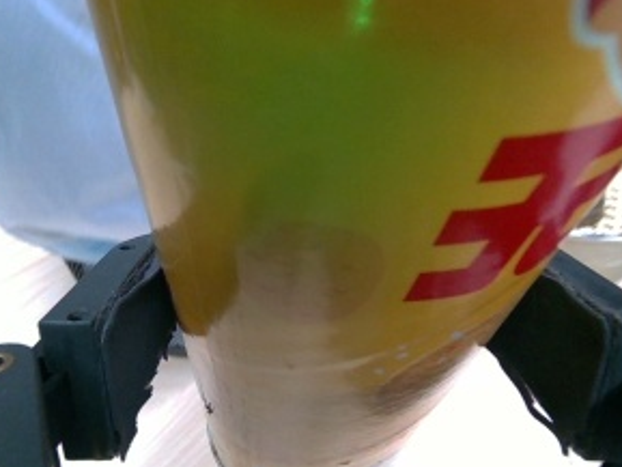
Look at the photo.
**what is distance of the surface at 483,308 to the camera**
The camera is 6.3 cm from the surface at 483,308.

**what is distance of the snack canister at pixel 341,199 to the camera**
The camera is 4.4 cm from the snack canister at pixel 341,199.

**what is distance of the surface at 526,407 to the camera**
The camera is 33.4 cm from the surface at 526,407.

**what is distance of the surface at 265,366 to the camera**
The camera is 6.9 cm from the surface at 265,366.

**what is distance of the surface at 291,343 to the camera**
The camera is 6.3 cm from the surface at 291,343.

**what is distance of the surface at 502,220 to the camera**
The camera is 4.8 cm from the surface at 502,220.

